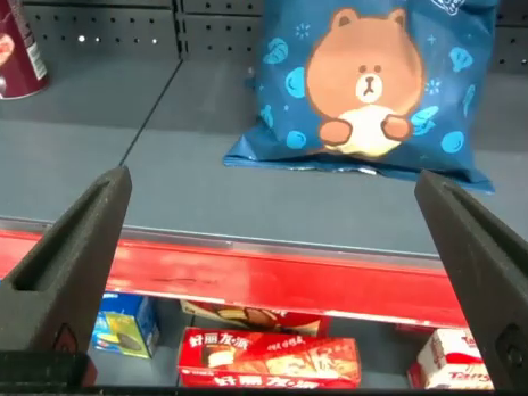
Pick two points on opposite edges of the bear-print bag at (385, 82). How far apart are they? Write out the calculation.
Actual span ≈ 17.5 cm
Edges: (256, 76), (481, 88)
Span in pixels = √((481 − 256)² + (88 − 76)²) = 225 px
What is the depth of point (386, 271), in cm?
25.2
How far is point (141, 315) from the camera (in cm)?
56.2
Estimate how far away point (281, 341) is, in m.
0.521
